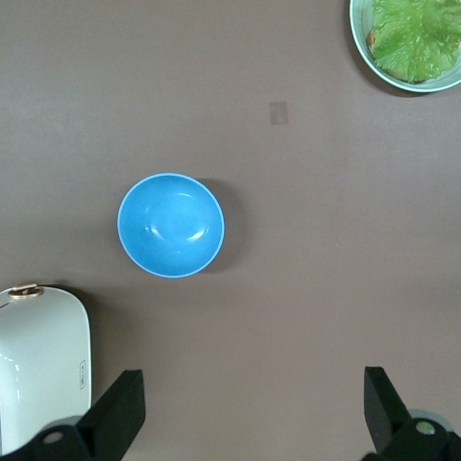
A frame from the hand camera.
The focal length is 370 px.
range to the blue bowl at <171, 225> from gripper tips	15.2 inches.
